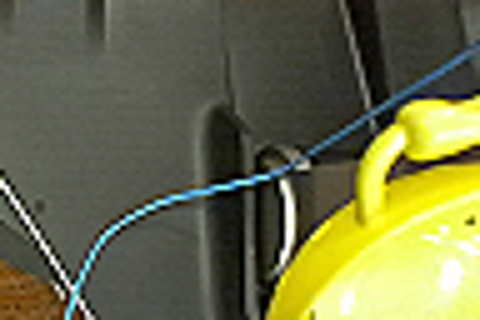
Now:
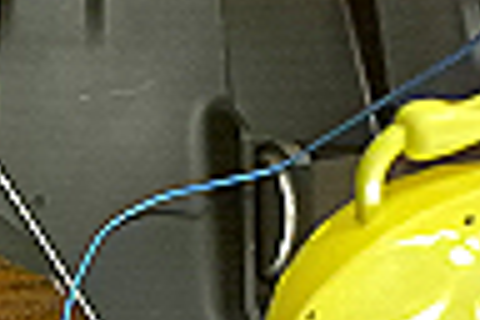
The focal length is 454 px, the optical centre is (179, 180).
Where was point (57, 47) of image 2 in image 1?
[58, 53]
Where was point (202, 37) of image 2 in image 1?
[203, 42]
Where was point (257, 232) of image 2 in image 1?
[257, 237]
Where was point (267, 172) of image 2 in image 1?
[267, 177]
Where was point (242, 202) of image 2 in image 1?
[242, 207]
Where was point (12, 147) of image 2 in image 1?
[13, 152]
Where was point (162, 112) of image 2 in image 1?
[163, 117]
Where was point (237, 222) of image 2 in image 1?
[239, 227]
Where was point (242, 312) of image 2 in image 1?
[242, 316]
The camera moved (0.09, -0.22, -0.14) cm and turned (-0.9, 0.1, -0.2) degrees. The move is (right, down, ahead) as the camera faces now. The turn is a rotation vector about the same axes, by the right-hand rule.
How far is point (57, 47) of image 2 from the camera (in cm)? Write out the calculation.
Same point in image 1: (58, 53)
Lens distortion: small
Without the rotation = (58, 53) rotated by (0.9, -0.1, 0.2) degrees = (57, 45)
Parallax in y = 45 - 47 = -2 px, too small to triangulate
Estimated depth ≈ 42.3 cm
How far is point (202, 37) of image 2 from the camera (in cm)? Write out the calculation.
Same point in image 1: (203, 42)
Lens distortion: small
Without the rotation = (203, 42) rotated by (0.9, -0.1, 0.2) degrees = (203, 34)
Parallax in y = 34 - 37 = -3 px, too small to triangulate
Estimated depth ≈ 45.8 cm
